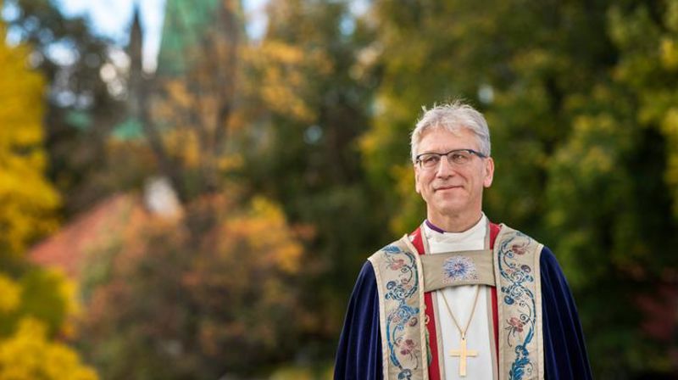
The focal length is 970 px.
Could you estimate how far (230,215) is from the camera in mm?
17734

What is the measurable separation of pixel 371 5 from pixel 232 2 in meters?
2.72

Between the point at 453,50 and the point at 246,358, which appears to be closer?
the point at 453,50

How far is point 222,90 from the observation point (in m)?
18.4

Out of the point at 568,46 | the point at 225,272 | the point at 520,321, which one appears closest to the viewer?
the point at 520,321

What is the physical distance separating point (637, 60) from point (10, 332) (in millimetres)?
8931

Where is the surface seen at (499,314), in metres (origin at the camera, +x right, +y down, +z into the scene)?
(0.49, 0.38, 2.95)

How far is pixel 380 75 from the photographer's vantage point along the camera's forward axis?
831 inches

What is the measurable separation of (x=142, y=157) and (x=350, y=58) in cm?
488

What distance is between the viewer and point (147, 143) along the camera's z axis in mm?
19672

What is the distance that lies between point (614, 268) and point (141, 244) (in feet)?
26.2

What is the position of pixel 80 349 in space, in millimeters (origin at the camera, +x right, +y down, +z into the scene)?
(-4409, 2706, 16531)

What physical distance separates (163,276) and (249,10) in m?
5.89

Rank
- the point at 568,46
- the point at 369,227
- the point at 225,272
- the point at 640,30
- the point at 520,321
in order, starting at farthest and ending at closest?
the point at 369,227 → the point at 225,272 → the point at 568,46 → the point at 640,30 → the point at 520,321

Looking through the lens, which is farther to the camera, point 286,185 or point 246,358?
point 286,185

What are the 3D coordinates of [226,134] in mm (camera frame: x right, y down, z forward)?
(-2214, -1095, 19141)

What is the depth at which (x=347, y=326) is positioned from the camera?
10.2ft

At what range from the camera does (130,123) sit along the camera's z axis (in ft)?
77.3

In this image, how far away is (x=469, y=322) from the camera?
2943 millimetres

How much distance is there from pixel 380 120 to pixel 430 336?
11957mm

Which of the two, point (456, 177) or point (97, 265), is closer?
point (456, 177)

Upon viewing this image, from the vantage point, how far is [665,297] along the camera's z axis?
15.1m

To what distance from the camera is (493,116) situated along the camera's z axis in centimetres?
1298
